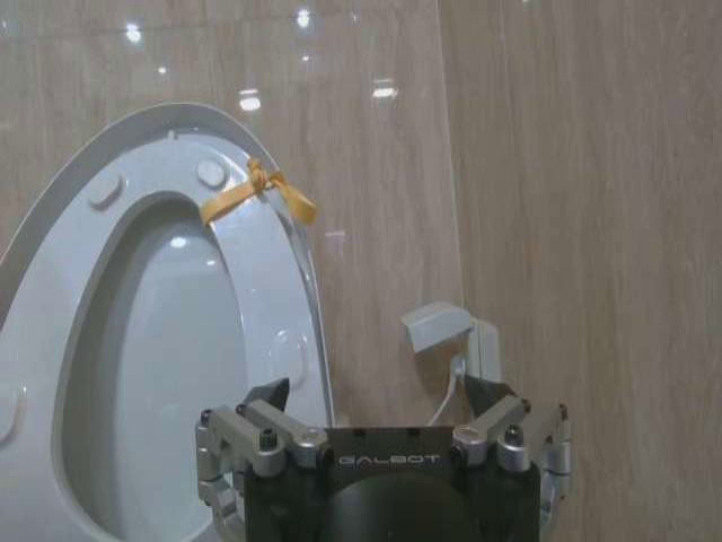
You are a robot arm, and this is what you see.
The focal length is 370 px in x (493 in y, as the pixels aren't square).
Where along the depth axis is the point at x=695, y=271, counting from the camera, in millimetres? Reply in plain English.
Close to 286 millimetres.

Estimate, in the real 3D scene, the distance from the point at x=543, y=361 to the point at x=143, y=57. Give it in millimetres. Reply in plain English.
~807 millimetres

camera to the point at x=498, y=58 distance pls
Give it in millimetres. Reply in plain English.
I'd estimate 569 millimetres.

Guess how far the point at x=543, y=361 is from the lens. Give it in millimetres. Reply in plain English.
It's roughly 516 millimetres from the lens.

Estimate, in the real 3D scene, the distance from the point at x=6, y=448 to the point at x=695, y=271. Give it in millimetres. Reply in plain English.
It's about 616 millimetres.

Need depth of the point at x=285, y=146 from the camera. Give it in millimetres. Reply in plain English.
Close to 699 millimetres.

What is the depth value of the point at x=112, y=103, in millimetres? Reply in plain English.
The point at x=112, y=103 sits about 686 millimetres away.

